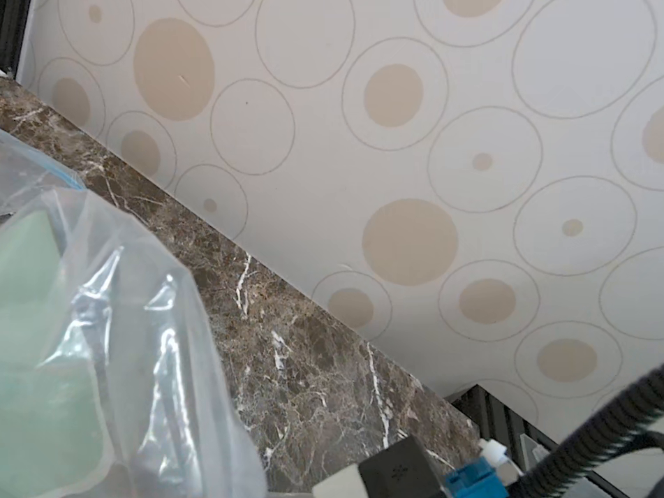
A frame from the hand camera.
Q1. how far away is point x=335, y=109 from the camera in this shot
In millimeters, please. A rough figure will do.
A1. 537

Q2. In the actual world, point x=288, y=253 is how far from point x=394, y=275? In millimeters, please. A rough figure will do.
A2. 134

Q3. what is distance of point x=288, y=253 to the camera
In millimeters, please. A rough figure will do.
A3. 617

